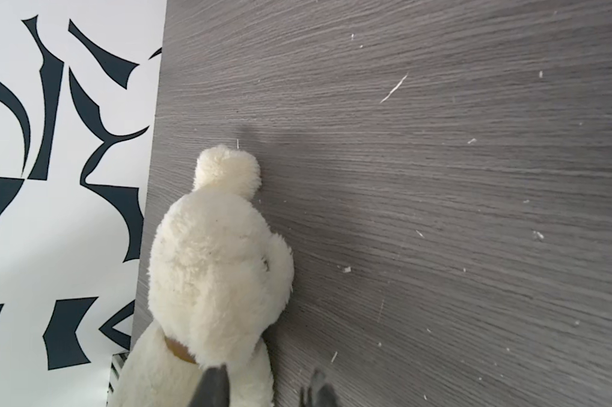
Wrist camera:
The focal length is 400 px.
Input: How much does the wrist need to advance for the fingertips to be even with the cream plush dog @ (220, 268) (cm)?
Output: 13.4 cm
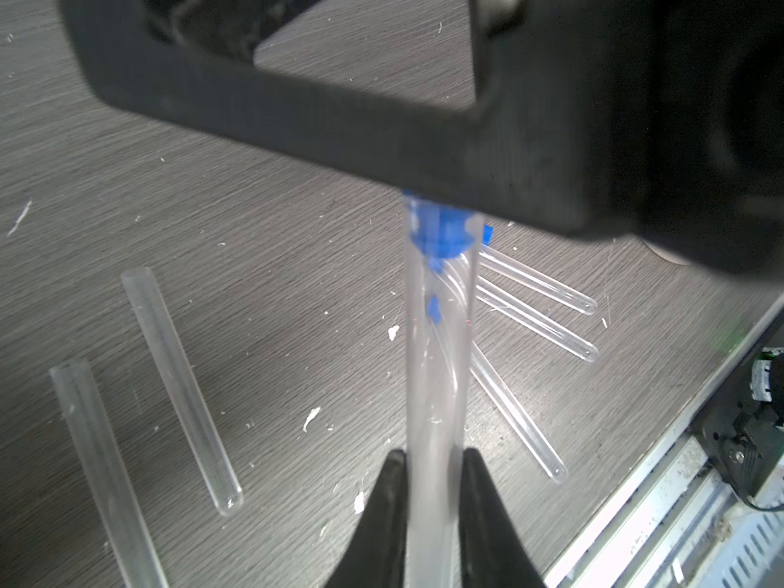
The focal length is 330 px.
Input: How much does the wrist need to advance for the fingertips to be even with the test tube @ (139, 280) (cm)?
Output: 12.5 cm
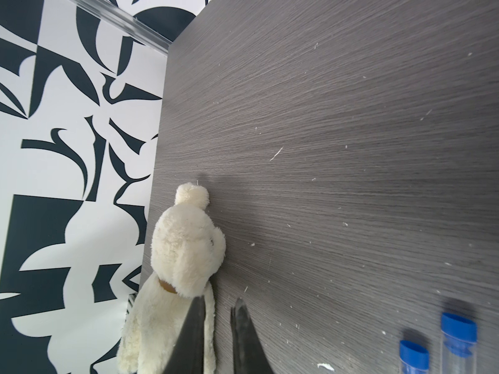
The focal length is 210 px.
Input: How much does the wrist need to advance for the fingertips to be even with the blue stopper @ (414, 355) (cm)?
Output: 2.0 cm
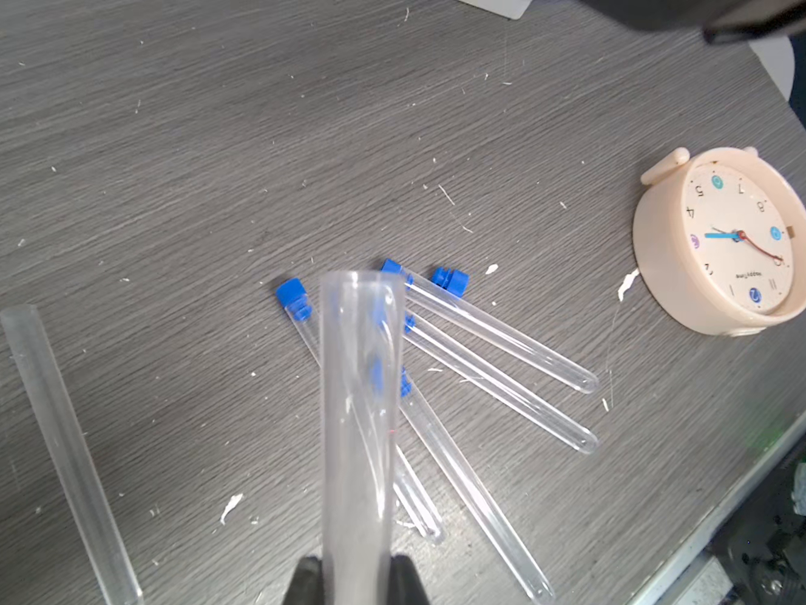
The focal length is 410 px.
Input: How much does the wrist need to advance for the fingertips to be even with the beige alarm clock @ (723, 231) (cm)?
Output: 23.0 cm
